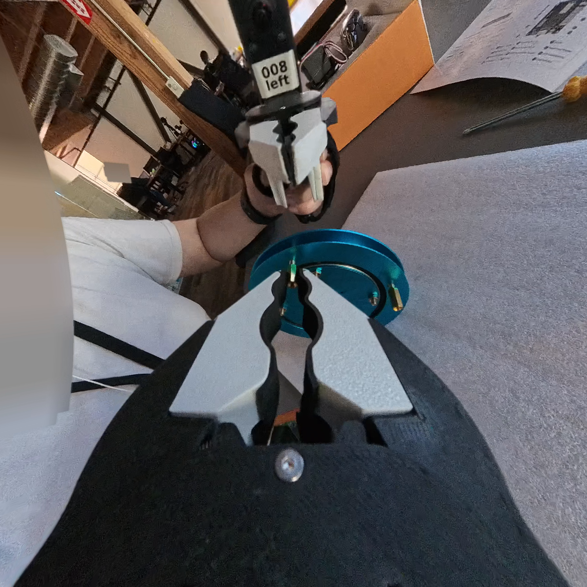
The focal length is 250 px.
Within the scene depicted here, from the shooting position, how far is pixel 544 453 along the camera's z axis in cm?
13.0

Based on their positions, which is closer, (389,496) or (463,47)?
(389,496)

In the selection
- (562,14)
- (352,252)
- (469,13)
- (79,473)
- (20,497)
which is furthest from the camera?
(469,13)

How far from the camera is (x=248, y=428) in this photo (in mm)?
73

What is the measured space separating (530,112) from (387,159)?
0.142 m

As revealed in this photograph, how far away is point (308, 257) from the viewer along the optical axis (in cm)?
15.8

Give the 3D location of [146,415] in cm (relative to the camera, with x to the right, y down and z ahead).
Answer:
(-3.8, 3.1, 6.3)

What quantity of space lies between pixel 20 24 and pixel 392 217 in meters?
6.141

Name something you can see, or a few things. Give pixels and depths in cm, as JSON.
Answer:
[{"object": "orange-handled screwdriver", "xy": [575, 89], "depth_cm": 19.8}, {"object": "white foam sheet", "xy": [476, 286], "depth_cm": 18.4}, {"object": "open booklet", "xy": [508, 41], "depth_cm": 26.5}, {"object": "dark table", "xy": [413, 127], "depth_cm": 33.1}, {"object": "orange box", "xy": [381, 79], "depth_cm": 36.3}, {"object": "blue metal disc", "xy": [343, 254], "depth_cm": 15.4}]

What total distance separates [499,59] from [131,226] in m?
0.515

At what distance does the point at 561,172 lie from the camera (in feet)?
0.592

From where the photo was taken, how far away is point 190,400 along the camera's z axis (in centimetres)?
6.7

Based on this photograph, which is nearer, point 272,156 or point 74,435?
point 272,156

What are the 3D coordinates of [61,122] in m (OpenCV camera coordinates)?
(-4.673, -3.453, 4.963)

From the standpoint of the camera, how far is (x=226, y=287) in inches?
83.30

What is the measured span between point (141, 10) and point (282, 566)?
7966 millimetres

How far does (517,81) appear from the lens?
0.254 meters

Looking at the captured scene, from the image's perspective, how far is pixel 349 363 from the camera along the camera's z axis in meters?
0.077
